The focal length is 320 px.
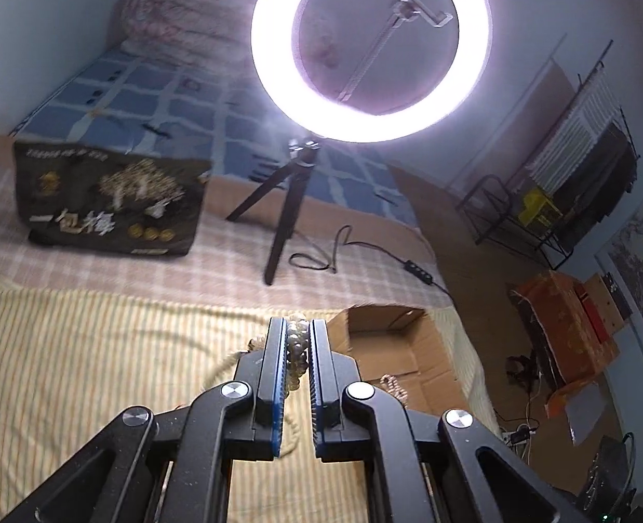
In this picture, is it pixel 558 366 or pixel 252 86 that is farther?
pixel 558 366

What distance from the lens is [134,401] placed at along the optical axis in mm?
260

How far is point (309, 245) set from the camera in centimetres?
54.7

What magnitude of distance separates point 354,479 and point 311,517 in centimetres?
7.2

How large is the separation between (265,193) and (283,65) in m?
0.21

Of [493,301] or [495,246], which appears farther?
[495,246]

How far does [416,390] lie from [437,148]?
1863 millimetres

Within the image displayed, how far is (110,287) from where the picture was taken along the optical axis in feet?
1.04

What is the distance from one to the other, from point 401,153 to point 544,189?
1071 millimetres

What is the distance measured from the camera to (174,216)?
0.35 meters

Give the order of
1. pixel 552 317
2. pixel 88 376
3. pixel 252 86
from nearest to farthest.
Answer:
pixel 88 376, pixel 252 86, pixel 552 317

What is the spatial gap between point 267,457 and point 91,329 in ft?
1.03

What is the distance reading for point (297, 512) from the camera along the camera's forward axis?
0.867 feet

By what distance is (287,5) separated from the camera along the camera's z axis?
0.21m

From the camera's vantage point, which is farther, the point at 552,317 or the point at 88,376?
the point at 552,317

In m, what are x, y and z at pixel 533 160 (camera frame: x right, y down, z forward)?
(1.327, -0.597, 1.591)

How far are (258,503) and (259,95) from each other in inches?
40.58

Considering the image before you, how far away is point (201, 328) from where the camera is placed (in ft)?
1.15

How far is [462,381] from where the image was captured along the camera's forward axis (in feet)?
1.67

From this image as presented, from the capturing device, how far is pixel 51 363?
22.6 centimetres

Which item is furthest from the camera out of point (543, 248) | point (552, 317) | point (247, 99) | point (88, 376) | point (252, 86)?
point (543, 248)

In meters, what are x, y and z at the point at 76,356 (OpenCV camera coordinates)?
(-0.248, 0.102, 0.248)

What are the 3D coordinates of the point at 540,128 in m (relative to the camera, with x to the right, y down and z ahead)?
(1.694, -0.966, 1.856)
